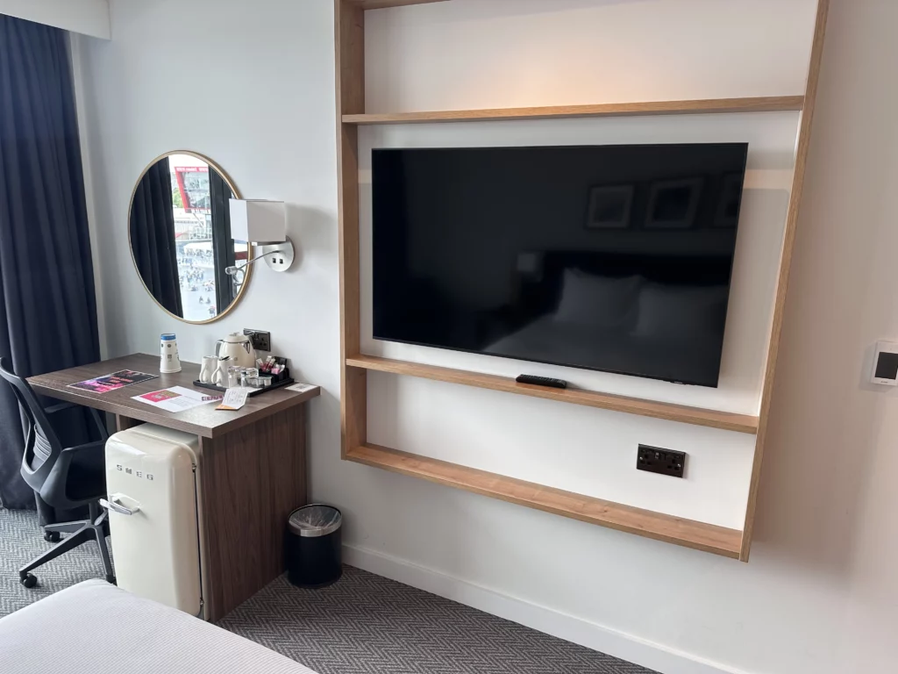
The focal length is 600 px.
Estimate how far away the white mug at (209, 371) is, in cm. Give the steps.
Edge pixels: (210, 355), (205, 383)
Actual size ≈ 11.7 cm
Apparent size = √((210 − 205)² + (383 − 355)²) = 28 px
Depth = focal length × actual size ÷ apparent size = 600 × 11.7 ÷ 28 = 250.7 cm
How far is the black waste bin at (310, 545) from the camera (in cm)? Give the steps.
Edge pixels: (314, 503), (314, 588)
Actual size ≈ 35.1 cm
Apparent size = 588 − 503 = 85 px
Depth = focal length × actual size ÷ apparent size = 600 × 35.1 ÷ 85 = 247.8 cm
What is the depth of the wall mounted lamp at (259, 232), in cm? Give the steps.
Edge pixels: (275, 200), (275, 271)
Actual size ≈ 27.7 cm
Apparent size = 271 − 200 = 71 px
Depth = focal length × actual size ÷ apparent size = 600 × 27.7 ÷ 71 = 234.1 cm
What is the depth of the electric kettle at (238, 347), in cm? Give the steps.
Edge pixels: (216, 352), (255, 353)
Actual size ≈ 16.4 cm
Apparent size = √((255 − 216)² + (353 − 352)²) = 39 px
Depth = focal length × actual size ÷ apparent size = 600 × 16.4 ÷ 39 = 252.3 cm
